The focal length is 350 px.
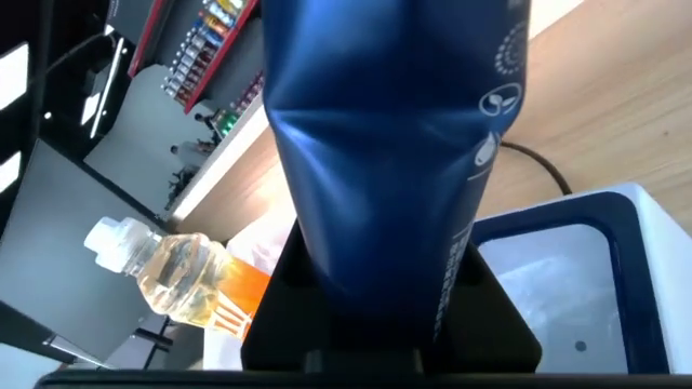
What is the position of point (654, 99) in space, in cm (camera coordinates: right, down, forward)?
(20.8, -6.5, 23.8)

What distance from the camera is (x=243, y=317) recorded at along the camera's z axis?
29.5 cm

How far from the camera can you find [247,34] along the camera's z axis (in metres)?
1.939

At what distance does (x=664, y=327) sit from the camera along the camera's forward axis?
12.3 cm

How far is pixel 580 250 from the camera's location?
15.4 cm

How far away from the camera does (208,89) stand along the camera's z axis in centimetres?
221.2

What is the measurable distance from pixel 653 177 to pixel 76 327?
1.011m

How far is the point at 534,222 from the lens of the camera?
17.6 centimetres

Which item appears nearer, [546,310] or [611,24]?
[546,310]

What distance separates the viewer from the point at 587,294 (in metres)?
0.144

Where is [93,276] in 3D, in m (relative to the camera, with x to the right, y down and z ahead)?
(-0.471, 0.150, 0.668)

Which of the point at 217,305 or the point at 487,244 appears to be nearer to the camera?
the point at 487,244

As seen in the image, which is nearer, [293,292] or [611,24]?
[293,292]

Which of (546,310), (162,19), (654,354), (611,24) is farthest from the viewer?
(162,19)

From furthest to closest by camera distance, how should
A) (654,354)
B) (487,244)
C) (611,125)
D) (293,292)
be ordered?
(611,125)
(487,244)
(654,354)
(293,292)

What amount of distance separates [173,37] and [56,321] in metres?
1.740

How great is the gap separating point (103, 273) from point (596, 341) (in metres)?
0.761

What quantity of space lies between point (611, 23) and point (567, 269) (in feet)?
0.879

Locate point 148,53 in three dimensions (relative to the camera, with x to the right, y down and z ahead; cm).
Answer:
(-116.7, -85.2, 211.7)

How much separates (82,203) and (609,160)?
0.660m

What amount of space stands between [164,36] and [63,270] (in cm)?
179.1

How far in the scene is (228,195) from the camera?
26.97 inches

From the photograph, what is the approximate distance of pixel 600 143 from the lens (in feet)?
0.827
